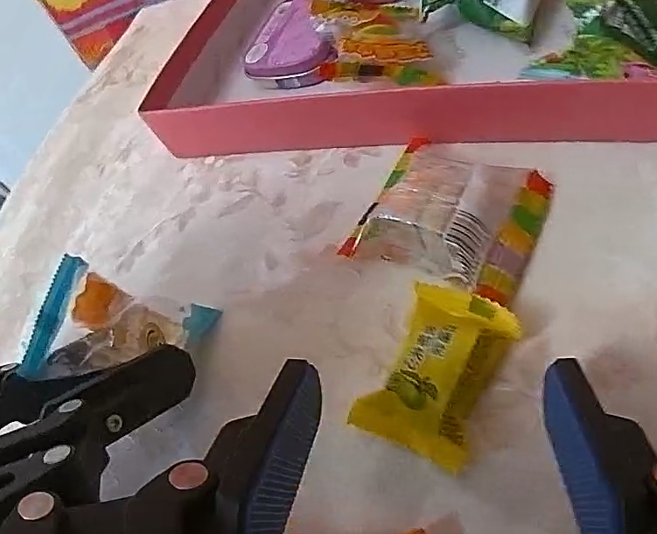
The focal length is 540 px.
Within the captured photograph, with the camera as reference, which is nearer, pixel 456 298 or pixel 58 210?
pixel 456 298

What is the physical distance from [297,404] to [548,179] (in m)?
0.110

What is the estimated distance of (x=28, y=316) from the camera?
245 millimetres

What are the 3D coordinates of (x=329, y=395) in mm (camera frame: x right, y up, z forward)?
(0, -38, 158)

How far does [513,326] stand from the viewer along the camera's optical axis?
0.133 m

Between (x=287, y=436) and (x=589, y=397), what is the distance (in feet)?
0.195

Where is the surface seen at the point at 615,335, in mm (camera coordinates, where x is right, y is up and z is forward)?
(77, -20, 130)

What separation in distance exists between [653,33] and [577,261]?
0.275 feet

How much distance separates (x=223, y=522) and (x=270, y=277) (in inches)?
4.70

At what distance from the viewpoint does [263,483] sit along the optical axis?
0.281ft

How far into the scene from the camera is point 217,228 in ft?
0.704

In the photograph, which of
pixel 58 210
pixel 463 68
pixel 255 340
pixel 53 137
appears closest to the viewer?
pixel 255 340

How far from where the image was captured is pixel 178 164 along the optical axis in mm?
251

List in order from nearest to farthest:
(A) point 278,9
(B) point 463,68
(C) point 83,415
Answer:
(C) point 83,415 < (B) point 463,68 < (A) point 278,9

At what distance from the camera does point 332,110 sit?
0.616ft

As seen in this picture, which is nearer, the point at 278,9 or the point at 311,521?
the point at 311,521

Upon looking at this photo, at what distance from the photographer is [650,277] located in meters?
0.133

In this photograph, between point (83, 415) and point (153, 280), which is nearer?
point (83, 415)

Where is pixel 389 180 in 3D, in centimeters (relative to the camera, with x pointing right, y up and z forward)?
(2.0, 2.9, 17.9)

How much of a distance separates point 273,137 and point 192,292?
0.070 metres

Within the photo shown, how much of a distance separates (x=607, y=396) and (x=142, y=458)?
0.496ft

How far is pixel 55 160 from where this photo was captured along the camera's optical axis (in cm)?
30.8

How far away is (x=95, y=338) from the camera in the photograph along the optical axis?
0.564ft
